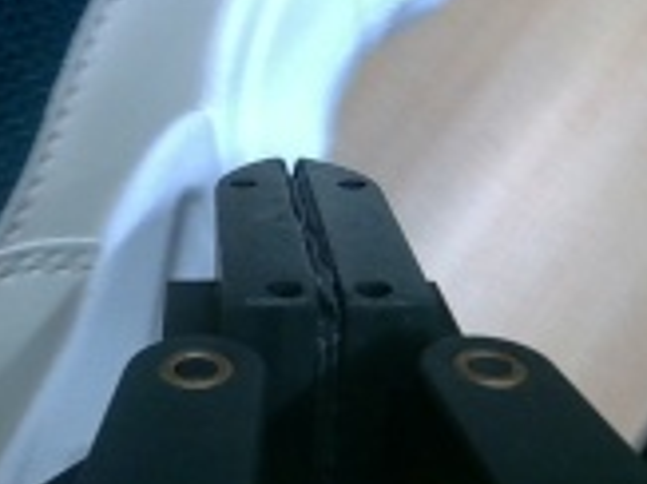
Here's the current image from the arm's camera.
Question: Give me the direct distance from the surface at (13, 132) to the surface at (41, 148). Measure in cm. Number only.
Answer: 0.5

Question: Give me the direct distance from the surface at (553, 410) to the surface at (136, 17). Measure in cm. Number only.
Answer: 10.1

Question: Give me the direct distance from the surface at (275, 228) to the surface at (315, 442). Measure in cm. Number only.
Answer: 2.7

